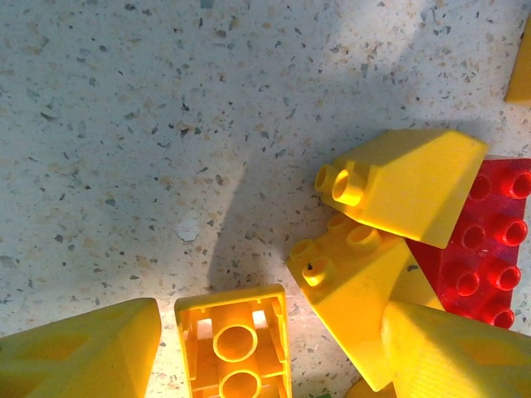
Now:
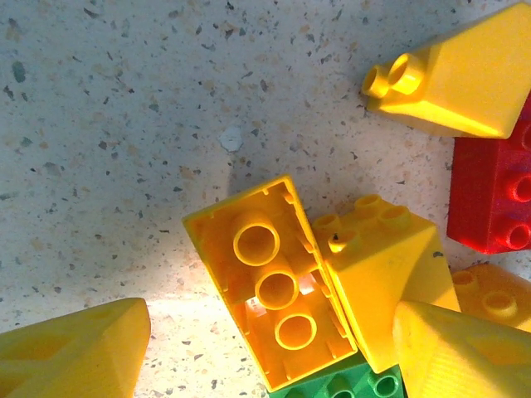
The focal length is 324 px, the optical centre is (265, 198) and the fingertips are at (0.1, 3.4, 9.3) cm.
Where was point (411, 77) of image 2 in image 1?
[353, 194]
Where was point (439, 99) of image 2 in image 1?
[379, 215]
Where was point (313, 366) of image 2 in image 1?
out of view
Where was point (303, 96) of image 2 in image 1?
[258, 188]
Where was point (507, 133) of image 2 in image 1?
[444, 245]
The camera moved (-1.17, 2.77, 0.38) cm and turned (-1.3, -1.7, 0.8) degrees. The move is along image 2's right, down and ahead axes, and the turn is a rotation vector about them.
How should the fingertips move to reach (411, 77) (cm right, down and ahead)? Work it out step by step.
In image 1: (353, 194)
Lens distortion: small
With the camera's turn undone = (353, 194) rotated by (1.3, 1.7, -0.8) degrees = (363, 185)
Parallax in y = 185 − 77 = 108 px
Pixels from centre = 185 − 198 = -13 px
Depth = (focal length × move down − pixels from centre × move ahead) / parallax = (324 × 2.77 − (-13) × 0.38) / 108 = (897.48 − (-4.94)) / 108 = 902.42 / 108 = 8.4 cm
Right of the camera = (x − centre x) × depth / focal length = (411 − 265) × 8.4 / 324 = 3.8 cm
Down from the camera = (y − centre y) × depth / focal length = (77 − 198) × 8.4 / 324 = -3.1 cm
From the fingertips = (right, down, depth) − fingertips = (3.8, -3.1, 8.4) − (0.1, 3.4, 9.3) = (3.7, -6.5, -0.9) cm
Between the fingers? no
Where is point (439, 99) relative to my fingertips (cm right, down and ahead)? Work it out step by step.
In image 1: (379, 215)
Lens distortion: small
With the camera's turn undone = (379, 215) rotated by (1.3, 1.7, -0.8) degrees = (390, 206)
Parallax in y = 206 − 99 = 107 px
Pixels from centre = 206 − 198 = 8 px
Depth = (focal length × move down − pixels from centre × move ahead) / parallax = (324 × 2.77 − 8 × 0.38) / 107 = (897.48 − 3.04) / 107 = 894.44 / 107 = 8.4 cm
Right of the camera = (x − centre x) × depth / focal length = (439 − 265) × 8.4 / 324 = 4.5 cm
Down from the camera = (y − centre y) × depth / focal length = (99 − 198) × 8.4 / 324 = -2.6 cm
From the fingertips = (right, down, depth) − fingertips = (4.5, -2.6, 8.4) − (0.1, 3.4, 9.3) = (4.4, -6.0, -0.9) cm
Between the fingers? no
